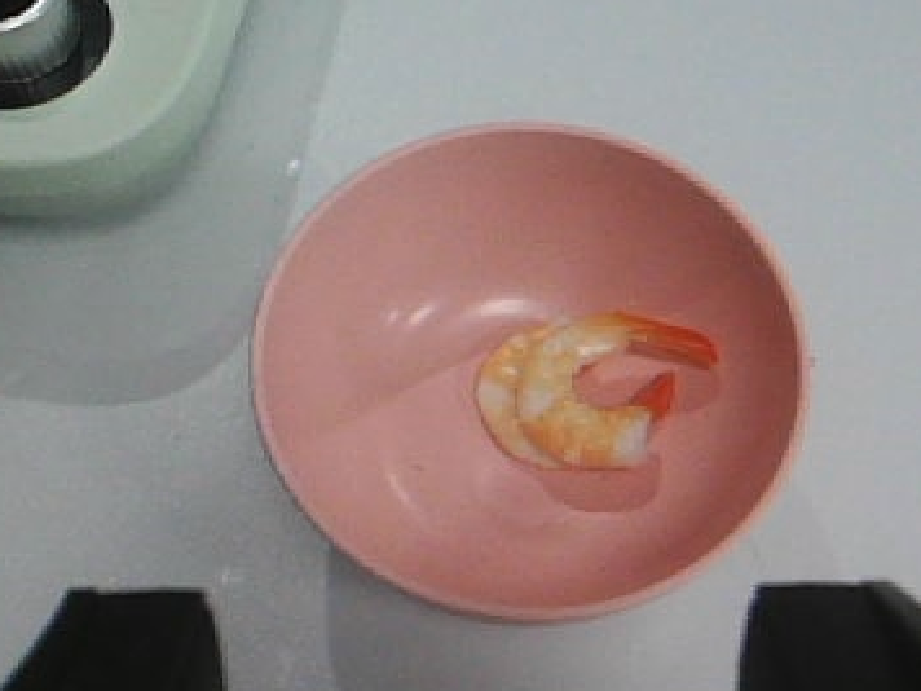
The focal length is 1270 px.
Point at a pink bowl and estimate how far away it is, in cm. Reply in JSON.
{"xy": [474, 236], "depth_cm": 35.2}
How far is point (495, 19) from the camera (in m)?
0.433
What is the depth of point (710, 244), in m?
0.334
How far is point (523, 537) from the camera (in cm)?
33.7
